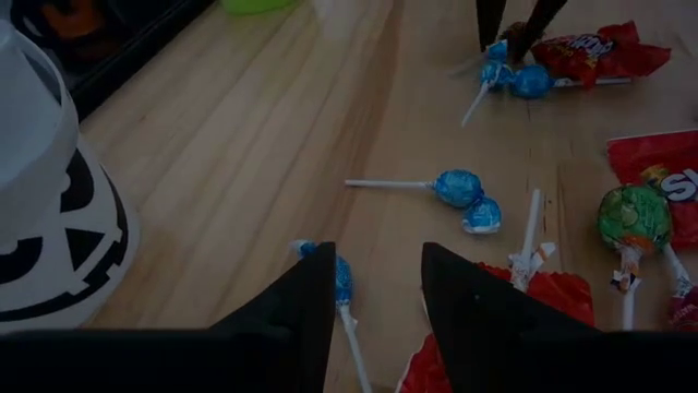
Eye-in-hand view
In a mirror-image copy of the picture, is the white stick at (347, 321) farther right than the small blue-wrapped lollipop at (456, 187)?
yes
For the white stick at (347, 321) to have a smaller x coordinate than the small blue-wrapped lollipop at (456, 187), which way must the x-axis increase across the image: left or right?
right
